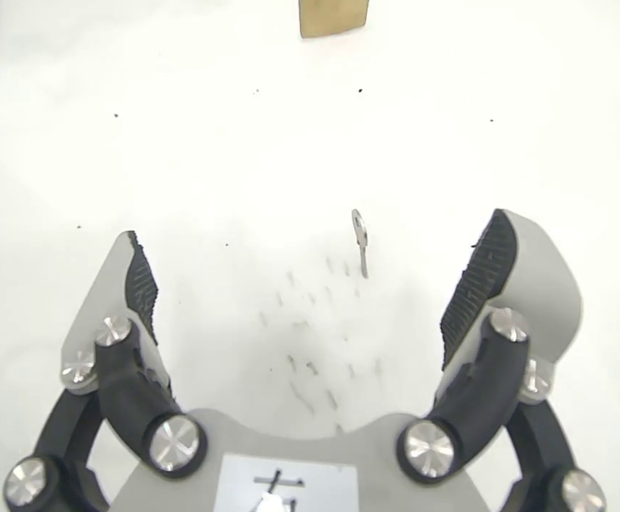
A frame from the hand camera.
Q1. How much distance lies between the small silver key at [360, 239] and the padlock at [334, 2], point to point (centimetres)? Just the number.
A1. 14.7

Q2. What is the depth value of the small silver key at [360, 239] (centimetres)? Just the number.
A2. 18.6

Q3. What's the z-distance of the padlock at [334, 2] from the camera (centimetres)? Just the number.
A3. 19.3

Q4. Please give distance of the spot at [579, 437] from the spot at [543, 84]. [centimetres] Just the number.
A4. 19.6

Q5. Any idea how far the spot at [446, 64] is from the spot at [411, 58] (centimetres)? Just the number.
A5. 2.2

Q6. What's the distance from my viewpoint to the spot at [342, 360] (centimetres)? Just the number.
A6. 17.4

